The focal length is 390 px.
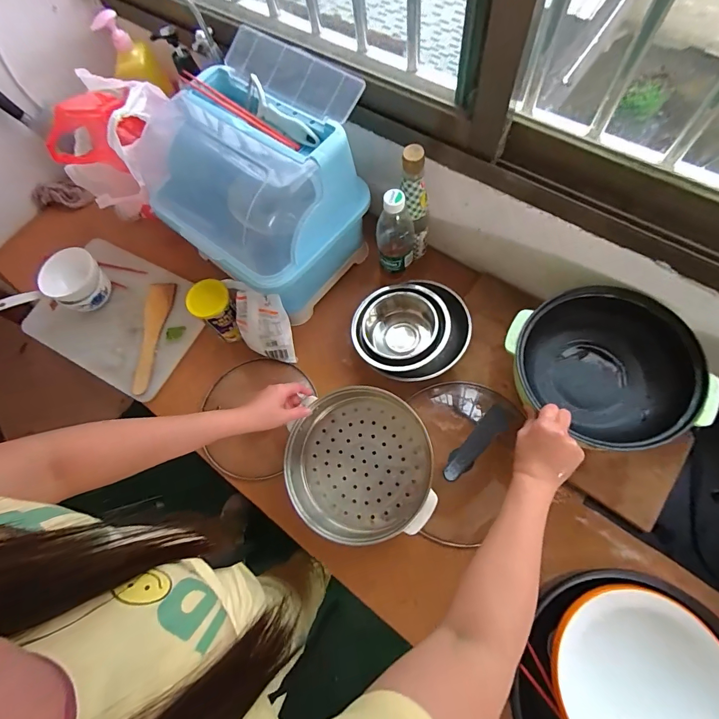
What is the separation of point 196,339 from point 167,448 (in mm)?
336

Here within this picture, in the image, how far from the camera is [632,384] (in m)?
0.581

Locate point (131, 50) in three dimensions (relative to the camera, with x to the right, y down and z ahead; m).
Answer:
(-0.457, -0.619, 0.775)

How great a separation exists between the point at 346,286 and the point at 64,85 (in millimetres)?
750

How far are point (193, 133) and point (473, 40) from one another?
0.457 metres

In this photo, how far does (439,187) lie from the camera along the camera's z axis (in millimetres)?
654

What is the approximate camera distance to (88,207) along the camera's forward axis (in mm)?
948

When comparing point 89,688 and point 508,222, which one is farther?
point 508,222

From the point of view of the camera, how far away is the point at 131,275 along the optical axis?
2.793ft

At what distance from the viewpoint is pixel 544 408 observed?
1.719 ft

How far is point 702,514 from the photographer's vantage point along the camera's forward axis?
0.604 m

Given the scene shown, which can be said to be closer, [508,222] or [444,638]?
[444,638]

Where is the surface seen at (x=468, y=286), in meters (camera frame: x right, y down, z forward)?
(0.211, -0.142, 0.751)

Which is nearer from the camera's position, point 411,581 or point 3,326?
point 411,581

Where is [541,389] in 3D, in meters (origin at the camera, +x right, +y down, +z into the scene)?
(0.290, 0.048, 0.615)

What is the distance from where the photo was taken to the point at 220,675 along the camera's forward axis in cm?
22.7

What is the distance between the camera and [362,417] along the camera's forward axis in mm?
684

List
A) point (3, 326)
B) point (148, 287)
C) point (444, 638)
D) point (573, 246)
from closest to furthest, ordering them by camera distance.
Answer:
point (444, 638), point (573, 246), point (148, 287), point (3, 326)

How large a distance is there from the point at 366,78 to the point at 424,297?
0.349 m

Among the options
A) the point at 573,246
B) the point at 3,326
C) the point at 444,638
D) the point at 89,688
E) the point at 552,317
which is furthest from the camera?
the point at 3,326

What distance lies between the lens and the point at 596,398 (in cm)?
59.2

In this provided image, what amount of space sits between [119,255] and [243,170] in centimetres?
47.4

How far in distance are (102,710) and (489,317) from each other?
69.2 cm
